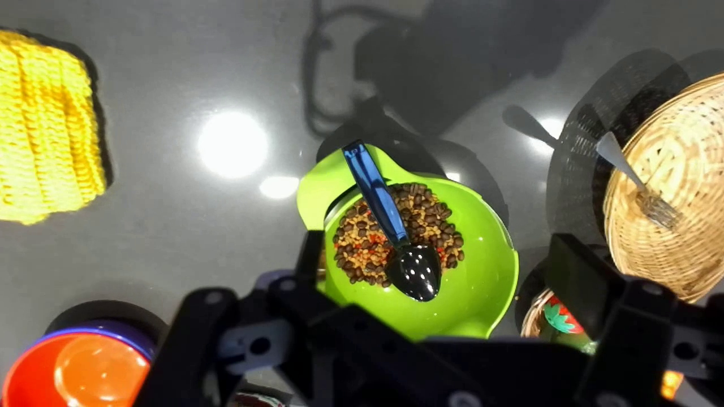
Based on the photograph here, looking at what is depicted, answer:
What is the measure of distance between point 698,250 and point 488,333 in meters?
0.27

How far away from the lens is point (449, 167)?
0.43m

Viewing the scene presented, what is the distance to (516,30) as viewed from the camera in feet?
1.29

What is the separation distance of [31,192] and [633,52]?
22.59 inches

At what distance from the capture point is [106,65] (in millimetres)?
362

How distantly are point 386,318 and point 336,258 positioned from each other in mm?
88

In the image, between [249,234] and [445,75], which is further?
[249,234]

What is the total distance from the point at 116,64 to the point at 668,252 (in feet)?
1.94

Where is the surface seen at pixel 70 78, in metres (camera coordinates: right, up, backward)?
(-0.244, 0.105, -0.347)

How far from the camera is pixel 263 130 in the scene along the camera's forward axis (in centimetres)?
39.6

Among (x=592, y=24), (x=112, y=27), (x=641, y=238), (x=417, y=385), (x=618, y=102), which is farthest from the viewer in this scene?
(x=641, y=238)

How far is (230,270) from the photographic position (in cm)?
43.7

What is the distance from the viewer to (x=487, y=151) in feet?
1.41

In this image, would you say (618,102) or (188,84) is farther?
(618,102)

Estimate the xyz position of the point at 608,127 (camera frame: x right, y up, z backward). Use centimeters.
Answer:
(25.8, 8.0, -43.5)

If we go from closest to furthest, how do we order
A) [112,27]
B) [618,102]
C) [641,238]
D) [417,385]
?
[417,385]
[112,27]
[618,102]
[641,238]

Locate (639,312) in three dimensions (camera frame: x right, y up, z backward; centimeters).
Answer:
(6.5, -2.6, -9.8)

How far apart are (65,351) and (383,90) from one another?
1.374ft

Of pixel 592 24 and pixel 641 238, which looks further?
pixel 641 238

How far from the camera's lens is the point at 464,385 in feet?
0.24

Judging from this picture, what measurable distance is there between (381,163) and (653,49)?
1.030 feet

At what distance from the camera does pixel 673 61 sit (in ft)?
1.38

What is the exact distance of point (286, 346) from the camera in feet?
0.38
